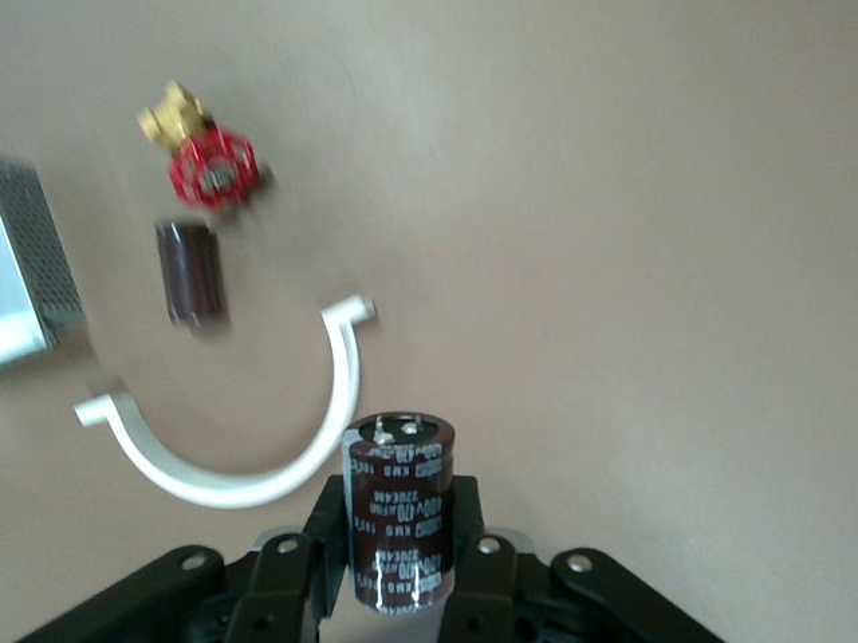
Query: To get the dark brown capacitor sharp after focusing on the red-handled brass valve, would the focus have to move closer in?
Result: yes
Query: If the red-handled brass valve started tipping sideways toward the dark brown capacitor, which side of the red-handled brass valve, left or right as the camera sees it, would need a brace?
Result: right
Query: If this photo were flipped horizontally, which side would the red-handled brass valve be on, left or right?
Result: right
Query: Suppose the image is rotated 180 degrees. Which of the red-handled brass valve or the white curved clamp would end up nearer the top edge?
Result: the white curved clamp
